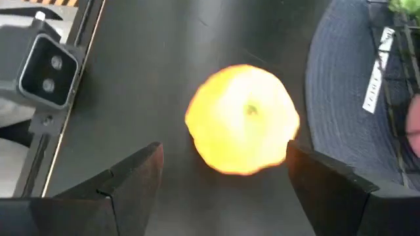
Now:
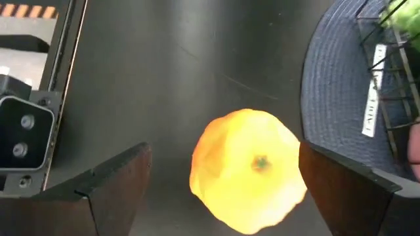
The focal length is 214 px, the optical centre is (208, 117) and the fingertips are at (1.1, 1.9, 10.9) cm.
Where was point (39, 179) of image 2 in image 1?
[60, 120]
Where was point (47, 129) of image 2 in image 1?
[71, 74]
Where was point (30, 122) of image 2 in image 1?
[58, 63]
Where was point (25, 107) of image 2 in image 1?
[55, 49]
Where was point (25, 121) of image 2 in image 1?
[54, 62]
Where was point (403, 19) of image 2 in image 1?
[412, 3]
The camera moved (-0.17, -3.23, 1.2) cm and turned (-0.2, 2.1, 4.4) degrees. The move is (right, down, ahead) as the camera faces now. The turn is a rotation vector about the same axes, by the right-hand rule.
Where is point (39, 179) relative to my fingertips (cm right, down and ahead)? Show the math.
In image 1: (60, 120)
Lens distortion: small
Corrected for the turn = (60, 120) rotated by (0.2, -2.1, -4.4) degrees = (49, 131)
Shift in y = 131 - 179 = -48 px
Pixels from centre = 131 - 117 = 14 px
Depth = (focal length · move down - pixels from centre · move ahead) / shift = (214 · (-3.23) - 14 · 1.2) / (-48) = (-691.22 - 16.8) / (-48) = -708.02 / (-48) = 14.8 cm
Right of the camera ≈ -11.8 cm
Down from the camera ≈ 4.4 cm
From the fingertips = (right, down, depth) - fingertips = (-11.8, 4.4, 14.8) - (1.1, 1.9, 10.9) = (-12.9, 2.5, 3.9) cm
Between the fingers? no
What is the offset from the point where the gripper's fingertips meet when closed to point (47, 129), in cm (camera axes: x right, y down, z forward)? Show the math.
In image 1: (71, 74)
Lens distortion: small
Corrected for the turn = (71, 74) rotated by (0.2, -2.1, -4.4) degrees = (57, 83)
Shift in y = 83 - 129 = -46 px
Pixels from centre = 83 - 117 = -34 px
Depth = (focal length · move down - pixels from centre · move ahead) / shift = (214 · (-3.23) - (-34) · 1.2) / (-46) = (-691.22 - (-40.8)) / (-46) = -650.42 / (-46) = 14.1 cm
Right of the camera = (x - centre x) · depth / focal length = (47 - 208) · 14.1 / 214 = -10.6 cm
Down from the camera = (y - centre y) · depth / focal length = (129 - 117) · 14.1 / 214 = 0.8 cm
From the fingertips = (right, down, depth) - fingertips = (-10.6, 0.8, 14.1) - (1.1, 1.9, 10.9) = (-11.7, -1.1, 3.2) cm
Between the fingers? no
